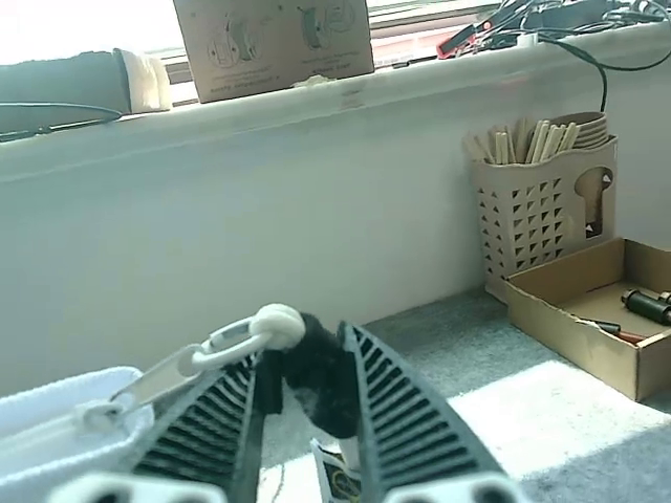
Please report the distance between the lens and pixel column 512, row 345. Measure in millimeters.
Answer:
roughly 512mm
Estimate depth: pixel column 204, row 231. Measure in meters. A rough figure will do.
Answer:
roughly 0.50m
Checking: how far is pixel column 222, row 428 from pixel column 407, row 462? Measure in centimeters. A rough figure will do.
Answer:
roughly 3cm
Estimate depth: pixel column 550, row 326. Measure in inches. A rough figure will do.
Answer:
roughly 19in
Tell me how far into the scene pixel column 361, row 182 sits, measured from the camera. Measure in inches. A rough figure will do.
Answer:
roughly 21in
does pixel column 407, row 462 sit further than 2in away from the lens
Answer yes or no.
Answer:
yes
